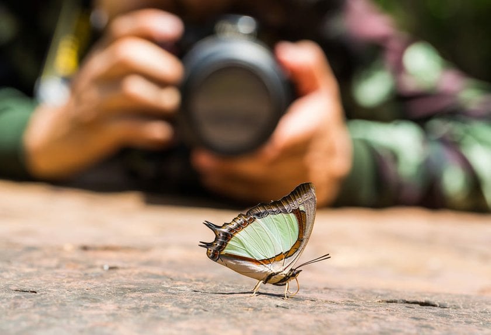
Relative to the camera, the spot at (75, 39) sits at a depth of 621 millimeters.
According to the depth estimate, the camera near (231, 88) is 549 millimeters from the camera.
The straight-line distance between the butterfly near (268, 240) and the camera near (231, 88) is 229 millimeters.
